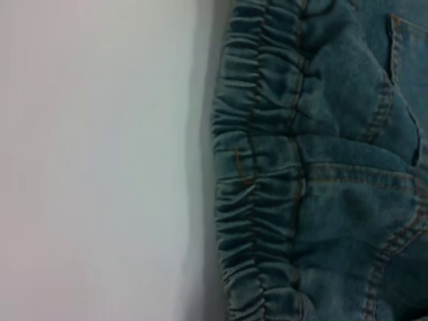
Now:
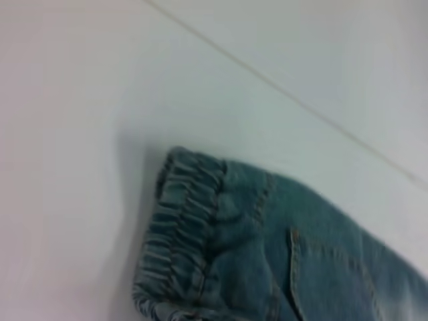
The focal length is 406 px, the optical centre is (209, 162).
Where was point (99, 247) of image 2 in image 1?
[178, 11]
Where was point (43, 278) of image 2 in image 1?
[122, 37]
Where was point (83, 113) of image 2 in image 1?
out of view
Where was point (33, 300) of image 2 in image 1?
[114, 58]
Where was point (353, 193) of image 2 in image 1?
out of view
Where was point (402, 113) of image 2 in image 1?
out of view
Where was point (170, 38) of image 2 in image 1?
out of view
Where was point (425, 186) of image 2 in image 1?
out of view
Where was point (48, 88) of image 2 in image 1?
out of view
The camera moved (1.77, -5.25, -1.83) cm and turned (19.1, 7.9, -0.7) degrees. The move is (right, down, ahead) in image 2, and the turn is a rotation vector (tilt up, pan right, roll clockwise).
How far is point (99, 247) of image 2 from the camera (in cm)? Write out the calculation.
In image 1: (178, 11)
Lens distortion: small
Without the rotation = (178, 11) rotated by (-19.1, -7.9, 0.7) degrees = (125, 151)
Parallax in y = 151 - 247 = -96 px
Pixels from centre = 151 - 162 = -11 px
Depth = (focal length * move down - pixels from centre * move ahead) / parallax = (406 * (-5.25) - (-11) * (-1.83)) / (-96) = (-2131.5 - 20.13) / (-96) = -2151.63 / (-96) = 22.4 cm
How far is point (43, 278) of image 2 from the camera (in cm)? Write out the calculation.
In image 1: (122, 37)
Lens distortion: small
Without the rotation = (122, 37) rotated by (-19.1, -7.9, 0.7) degrees = (67, 173)
Parallax in y = 173 - 278 = -105 px
Pixels from centre = 173 - 162 = 11 px
Depth = (focal length * move down - pixels from centre * move ahead) / parallax = (406 * (-5.25) - 11 * (-1.83)) / (-105) = (-2131.5 - (-20.13)) / (-105) = -2111.37 / (-105) = 20.1 cm
